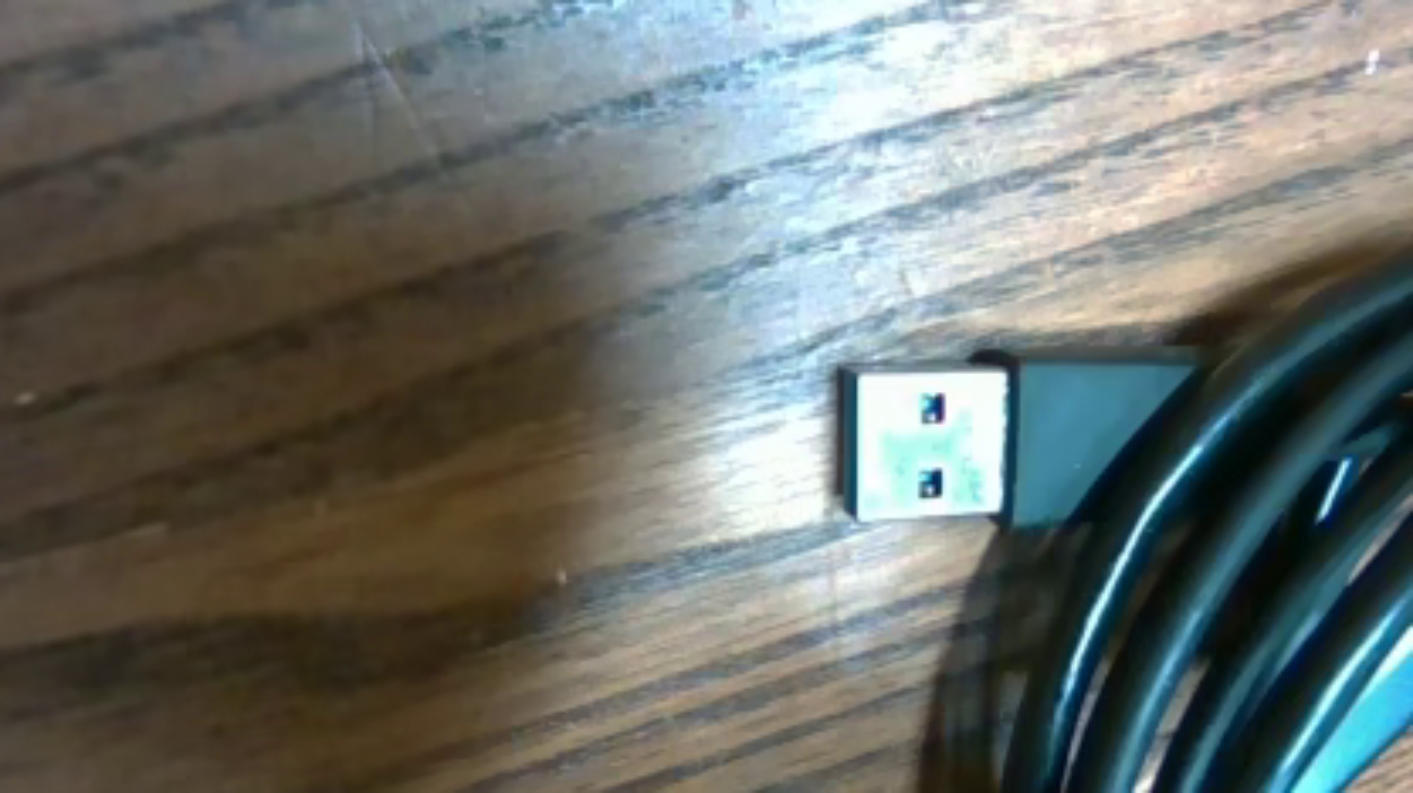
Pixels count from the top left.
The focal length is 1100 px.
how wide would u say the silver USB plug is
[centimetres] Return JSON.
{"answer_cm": 1.4}

